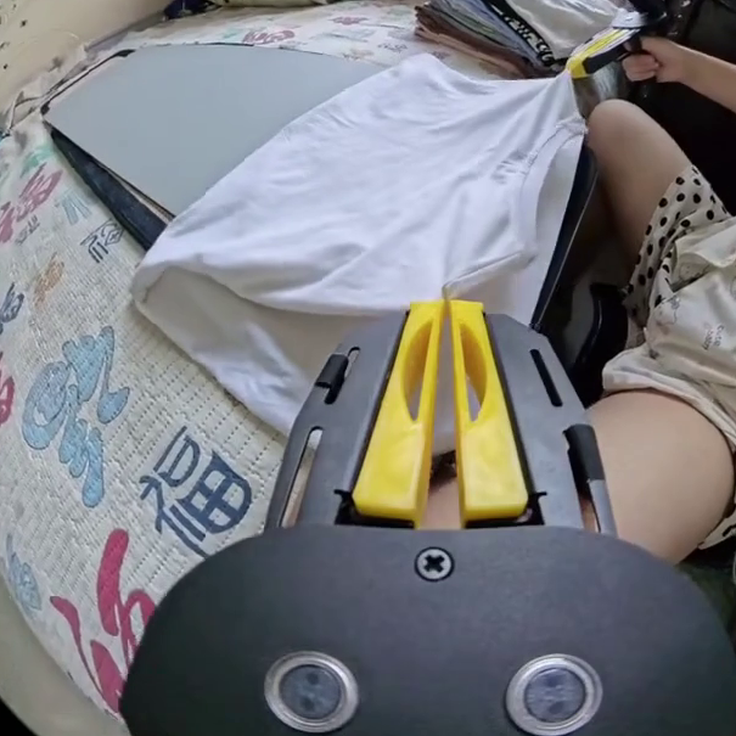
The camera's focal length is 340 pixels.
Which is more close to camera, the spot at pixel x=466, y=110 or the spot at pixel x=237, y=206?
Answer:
spot at pixel x=237, y=206
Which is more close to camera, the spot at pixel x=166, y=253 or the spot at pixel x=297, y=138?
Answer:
spot at pixel x=166, y=253
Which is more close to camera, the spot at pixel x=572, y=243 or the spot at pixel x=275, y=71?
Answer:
spot at pixel x=572, y=243
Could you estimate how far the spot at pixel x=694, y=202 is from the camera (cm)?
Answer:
44
